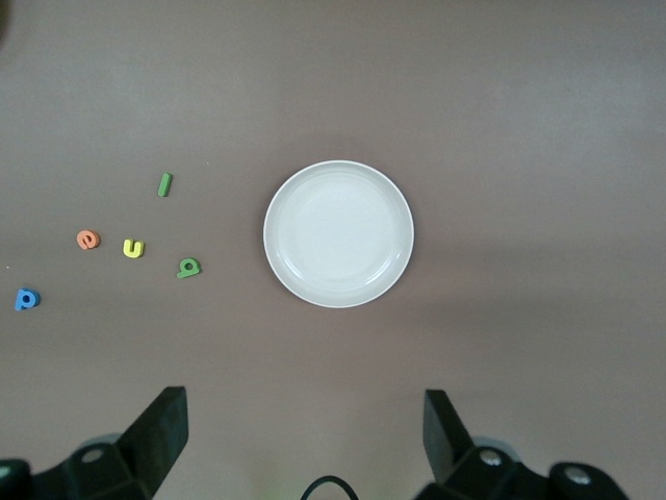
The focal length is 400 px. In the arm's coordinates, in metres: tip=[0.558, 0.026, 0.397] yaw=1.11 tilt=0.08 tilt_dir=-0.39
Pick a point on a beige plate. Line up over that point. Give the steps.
Beige plate: pixel (338, 234)
Going straight down, the gripper lands at: (323, 237)
Offset right in the picture ~ 0.022 m
Offset up in the picture ~ 0.003 m
Picture right, in the arm's axes = (cos(yaw), sin(yaw)) = (cos(1.11), sin(1.11)) = (0.445, 0.896)
Picture up, in the arm's axes = (-sin(yaw), cos(yaw)) = (-0.896, 0.445)
Move = offset right * picture right + offset up * picture up = 0.022 * (0.445, 0.896) + 0.003 * (-0.896, 0.445) = (0.007, 0.021) m
Target = tip + move = (0.558, 0.026) + (0.007, 0.021) = (0.565, 0.047) m
Length of the move = sqrt(0.007**2 + 0.021**2) = 0.022 m
Lined up already (within 0.02 m)? 0.022 >= 0.02, so no
